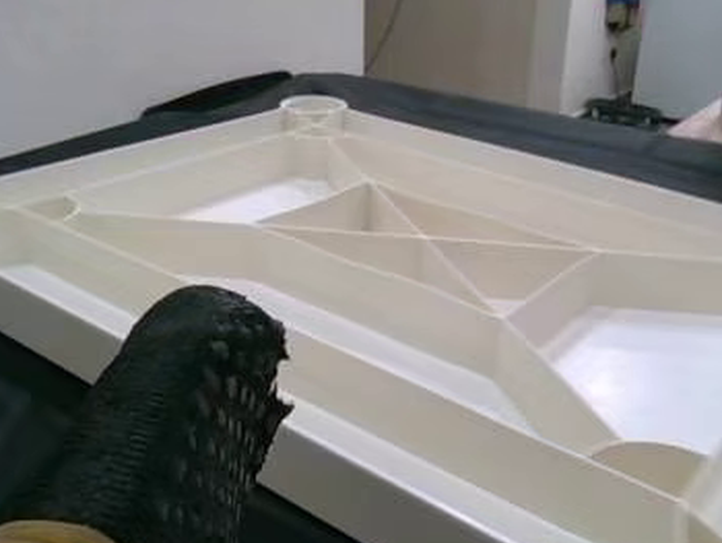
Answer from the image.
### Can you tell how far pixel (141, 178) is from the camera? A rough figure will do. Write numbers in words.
five hundred forty-one millimetres

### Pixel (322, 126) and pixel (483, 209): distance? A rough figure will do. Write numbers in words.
one hundred sixty-eight millimetres

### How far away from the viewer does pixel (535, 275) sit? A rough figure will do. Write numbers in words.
four hundred thirty-five millimetres

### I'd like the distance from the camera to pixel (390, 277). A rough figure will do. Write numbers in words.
four hundred eight millimetres

